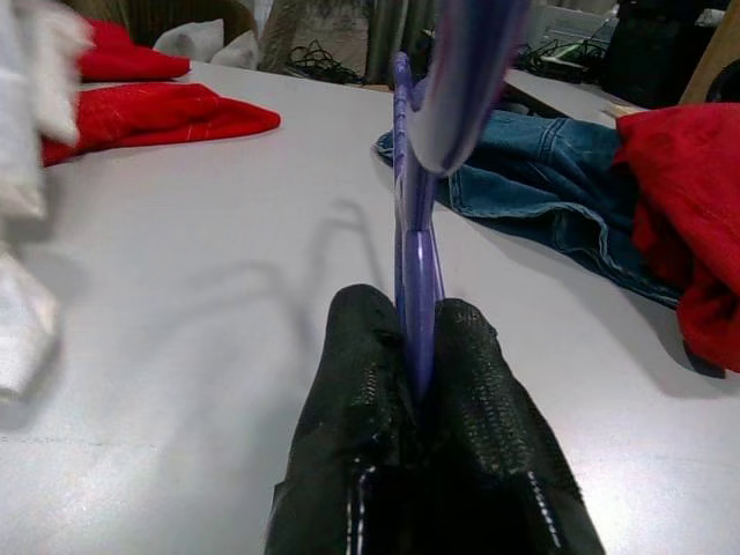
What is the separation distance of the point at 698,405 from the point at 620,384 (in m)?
0.036

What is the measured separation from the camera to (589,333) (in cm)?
25.4

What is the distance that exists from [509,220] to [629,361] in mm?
156

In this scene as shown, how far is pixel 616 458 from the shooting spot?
7.21 inches

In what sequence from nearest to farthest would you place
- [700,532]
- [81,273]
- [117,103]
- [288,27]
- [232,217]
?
[700,532], [81,273], [232,217], [117,103], [288,27]

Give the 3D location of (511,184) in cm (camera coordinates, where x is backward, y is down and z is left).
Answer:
(-38.4, -7.6, -11.6)

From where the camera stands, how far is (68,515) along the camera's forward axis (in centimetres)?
13.0

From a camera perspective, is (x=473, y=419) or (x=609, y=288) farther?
(x=609, y=288)

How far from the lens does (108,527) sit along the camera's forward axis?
0.130 metres

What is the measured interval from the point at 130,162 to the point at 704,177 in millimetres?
370

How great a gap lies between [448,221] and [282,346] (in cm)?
18.5

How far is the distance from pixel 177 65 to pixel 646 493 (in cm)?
59.5

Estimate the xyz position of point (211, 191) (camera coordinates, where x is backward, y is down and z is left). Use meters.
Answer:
(-0.313, -0.057, 0.106)

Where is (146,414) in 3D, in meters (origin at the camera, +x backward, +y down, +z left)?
(-0.161, 0.047, 0.076)

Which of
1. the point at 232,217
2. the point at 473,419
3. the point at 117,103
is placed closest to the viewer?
the point at 473,419

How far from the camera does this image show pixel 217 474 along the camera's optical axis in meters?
0.148

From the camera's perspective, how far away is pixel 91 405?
6.29 inches

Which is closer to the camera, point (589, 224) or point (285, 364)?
point (285, 364)

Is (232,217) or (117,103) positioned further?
(117,103)

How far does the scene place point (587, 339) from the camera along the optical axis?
0.249m

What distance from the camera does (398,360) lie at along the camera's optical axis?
6.9 centimetres

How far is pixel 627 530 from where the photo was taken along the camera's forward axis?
0.517 feet

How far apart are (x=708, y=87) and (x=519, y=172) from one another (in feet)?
2.726
